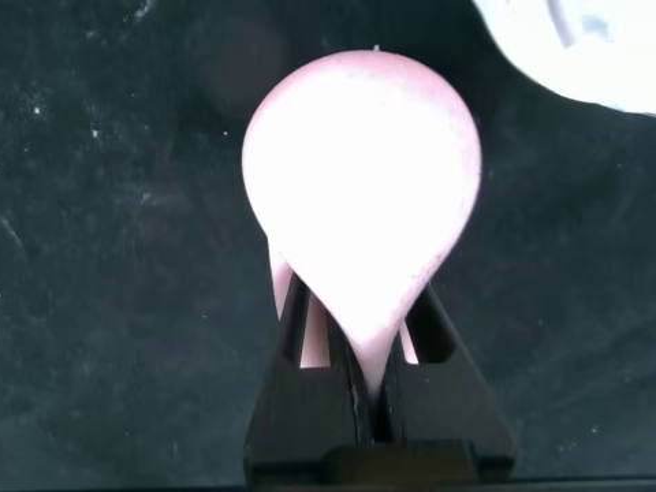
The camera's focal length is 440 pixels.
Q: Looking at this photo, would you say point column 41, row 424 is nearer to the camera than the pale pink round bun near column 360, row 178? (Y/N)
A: N.
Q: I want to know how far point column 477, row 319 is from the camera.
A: It's roughly 16.8 centimeters from the lens.
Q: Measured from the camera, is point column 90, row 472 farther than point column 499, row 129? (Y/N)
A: Y.
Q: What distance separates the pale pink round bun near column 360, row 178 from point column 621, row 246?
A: Looks like 12.6 centimeters.
